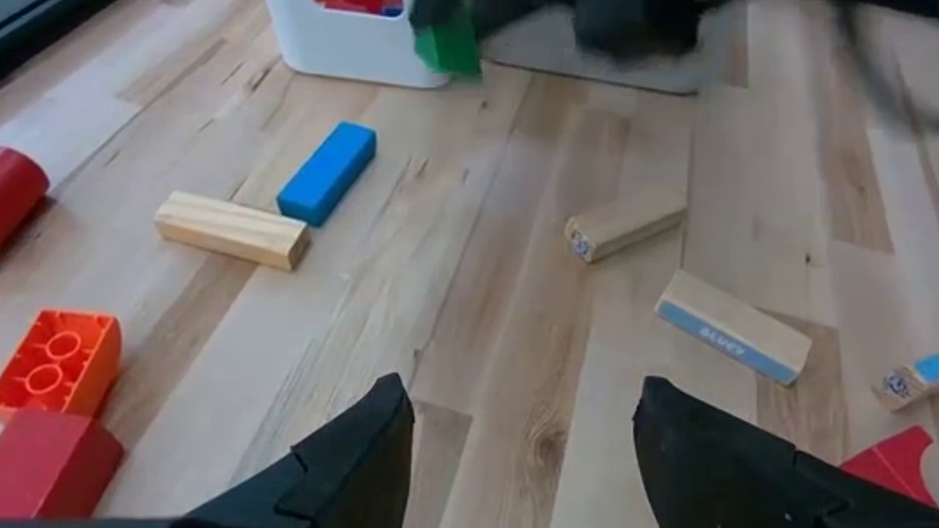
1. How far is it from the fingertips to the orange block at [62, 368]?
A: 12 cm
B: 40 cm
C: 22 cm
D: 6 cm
C
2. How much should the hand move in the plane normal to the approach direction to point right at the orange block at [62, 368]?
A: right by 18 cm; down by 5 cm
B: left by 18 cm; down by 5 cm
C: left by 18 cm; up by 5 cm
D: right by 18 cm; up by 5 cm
B
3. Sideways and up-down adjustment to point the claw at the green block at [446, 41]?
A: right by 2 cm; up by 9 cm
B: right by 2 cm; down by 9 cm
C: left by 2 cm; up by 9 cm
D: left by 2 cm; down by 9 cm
C
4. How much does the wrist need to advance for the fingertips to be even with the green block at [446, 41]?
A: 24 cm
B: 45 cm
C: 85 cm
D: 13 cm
A
